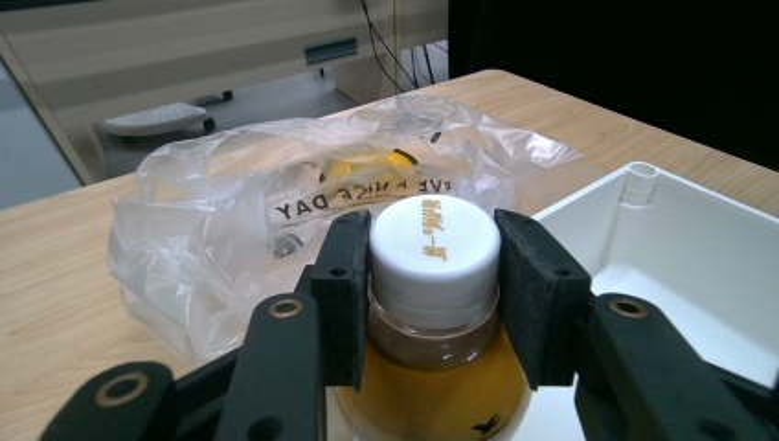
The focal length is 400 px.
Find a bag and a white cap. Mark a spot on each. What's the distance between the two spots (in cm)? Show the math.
Bag: pixel (228, 210), depth ≈ 24.5 cm
White cap: pixel (423, 302), depth ≈ 7.6 cm
Offset across the image ≈ 10.7 cm
Depth offset = 24.5 − 7.6 = 16.9 cm
Distance = √(offset across the image² + depth offset²) = √(10.7² + 16.9²) = 20.0 cm
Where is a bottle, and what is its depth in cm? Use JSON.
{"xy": [445, 390], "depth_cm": 8.0}
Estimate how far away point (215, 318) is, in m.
0.18
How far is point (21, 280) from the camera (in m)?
0.31
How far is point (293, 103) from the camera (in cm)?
201.5
